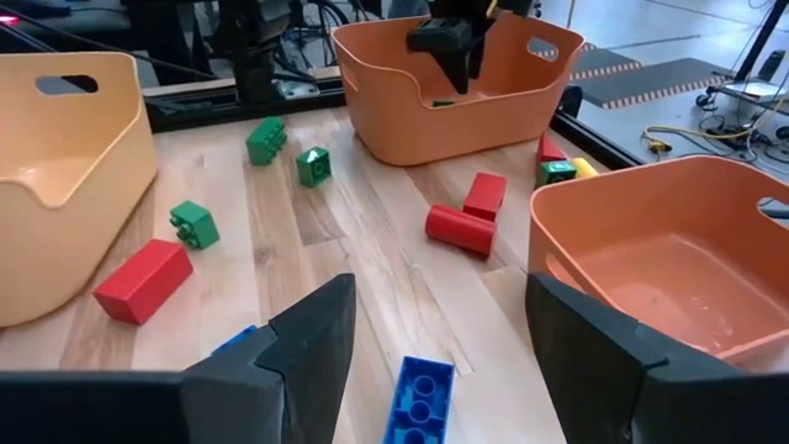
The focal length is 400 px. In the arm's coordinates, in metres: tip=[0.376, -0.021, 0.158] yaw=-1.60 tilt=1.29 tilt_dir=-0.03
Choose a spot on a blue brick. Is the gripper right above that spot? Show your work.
Blue brick: at (417, 403)
Spot straight below the gripper: below the picture
Gap right in the picture ≈ -0.003 m
Gap up in the picture ≈ 0.046 m
Picture right, in the arm's axes = (cos(yaw), sin(yaw)) = (cos(-1.60), sin(-1.60)) = (-0.029, -1.000)
Picture up, in the arm's axes = (-sin(yaw), cos(yaw)) = (1.000, -0.029)
Move = gap right * picture right + gap up * picture up = -0.003 * (-0.029, -1.000) + 0.046 * (1.000, -0.029) = (0.046, 0.002) m
Goal = tip + move = (0.376, -0.021) + (0.046, 0.002) = (0.422, -0.019) m
Distance to move = sqrt(0.046^2 + 0.002^2) = 0.046 m
Lined up (within 0.02 m)? 0.046 >= 0.02, so no
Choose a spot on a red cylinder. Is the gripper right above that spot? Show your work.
Red cylinder: at (460, 231)
Spot straight below the gripper: below the picture
Gap right in the picture ≈ 0.039 m
Gap up in the picture ≈ 0.201 m
Picture right, in the arm's axes = (cos(yaw), sin(yaw)) = (cos(-1.60), sin(-1.60)) = (-0.029, -1.000)
Picture up, in the arm's axes = (-sin(yaw), cos(yaw)) = (1.000, -0.029)
Move = gap right * picture right + gap up * picture up = 0.039 * (-0.029, -1.000) + 0.201 * (1.000, -0.029) = (0.200, -0.045) m
Goal = tip + move = (0.376, -0.021) + (0.200, -0.045) = (0.576, -0.066) m
Distance to move = sqrt(0.200^2 + (-0.045)^2) = 0.205 m
Lined up (within 0.02 m)? 0.205 >= 0.02, so no
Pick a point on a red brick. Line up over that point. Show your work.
Red brick: at (146, 280)
Spot straight below the gripper: below the picture
Gap right in the picture ≈ -0.200 m
Gap up in the picture ≈ 0.133 m
Picture right, in the arm's axes = (cos(yaw), sin(yaw)) = (cos(-1.60), sin(-1.60)) = (-0.029, -1.000)
Picture up, in the arm's axes = (-sin(yaw), cos(yaw)) = (1.000, -0.029)
Move = gap right * picture right + gap up * picture up = -0.200 * (-0.029, -1.000) + 0.133 * (1.000, -0.029) = (0.139, 0.196) m
Goal = tip + move = (0.376, -0.021) + (0.139, 0.196) = (0.515, 0.175) m
Distance to move = sqrt(0.139^2 + 0.196^2) = 0.240 m
Lined up before moving (within 0.02 m)? 0.240 >= 0.02, so no
